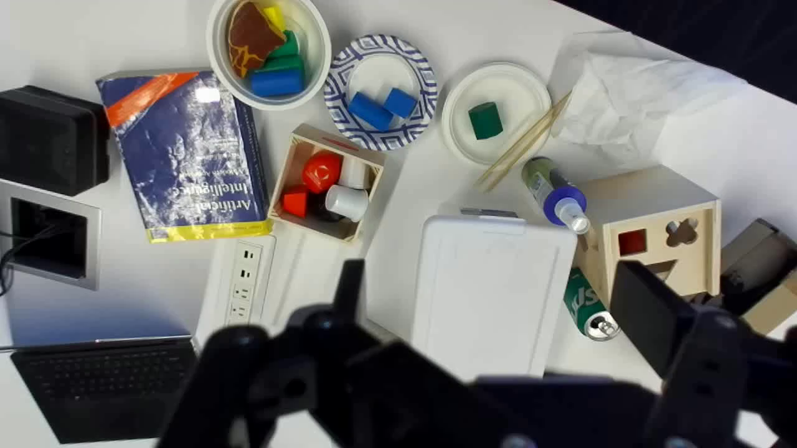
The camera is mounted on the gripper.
Q: Is the plain white plate at pixel (517, 80)'s width under 0.2 m?
A: yes
Q: Depth reading at the dark green block in m? Round it.
A: I'd estimate 0.63 m.
Q: Tell me the distance from the camera to the white bowl. (in m) Round it.
A: About 0.57 m.
Q: Based on this photo, what's the distance between the plain white plate at pixel (517, 80) and the dark green block at pixel (485, 120) in m? Round it.
A: roughly 0.07 m
